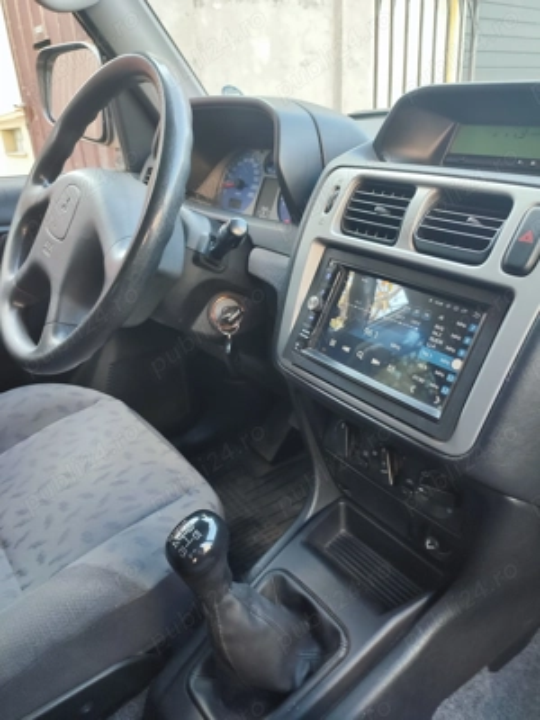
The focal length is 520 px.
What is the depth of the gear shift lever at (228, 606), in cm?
48.6
